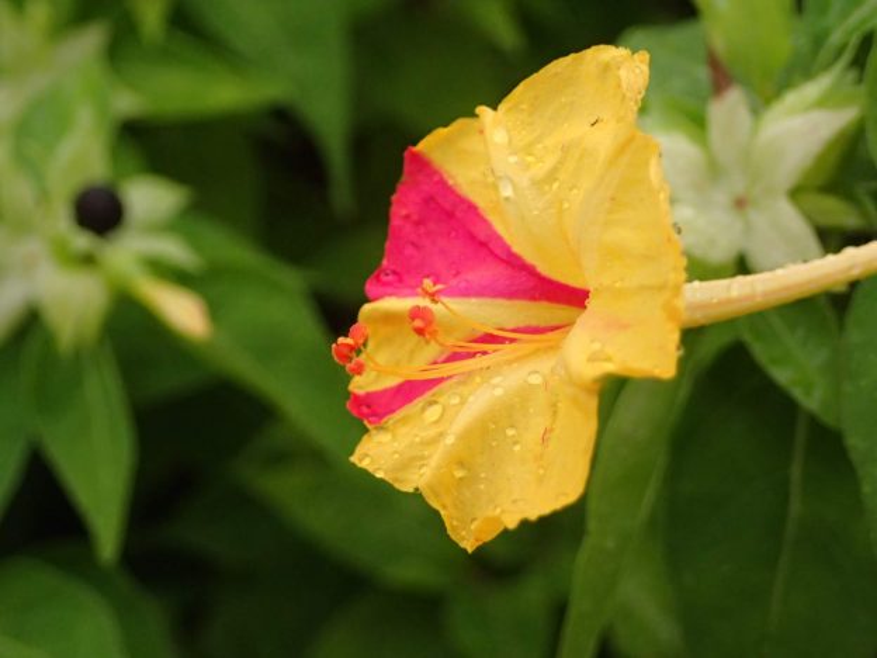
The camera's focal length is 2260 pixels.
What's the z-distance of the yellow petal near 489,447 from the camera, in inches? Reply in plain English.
The yellow petal near 489,447 sits 4.8 in from the camera.
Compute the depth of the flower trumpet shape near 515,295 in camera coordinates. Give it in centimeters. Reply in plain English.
The flower trumpet shape near 515,295 has a depth from the camera of 12.6 cm.
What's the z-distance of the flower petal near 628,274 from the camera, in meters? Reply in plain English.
From the lens, the flower petal near 628,274 is about 0.115 m away.
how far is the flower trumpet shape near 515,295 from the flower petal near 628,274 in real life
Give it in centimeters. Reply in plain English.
The direct distance between the flower petal near 628,274 and the flower trumpet shape near 515,295 works out to 1.3 cm.
